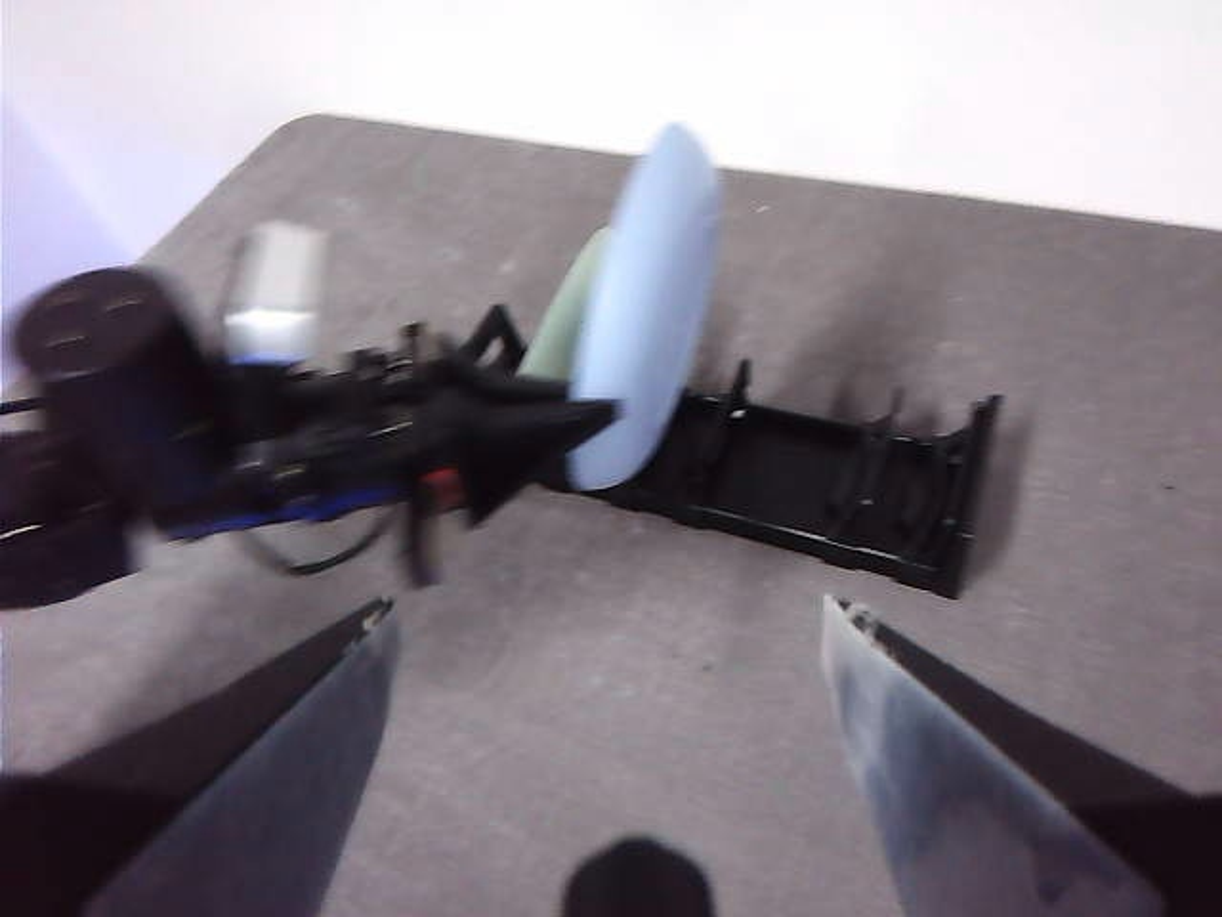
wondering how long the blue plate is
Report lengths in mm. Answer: 198 millimeters.
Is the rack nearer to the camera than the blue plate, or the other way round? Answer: The blue plate.
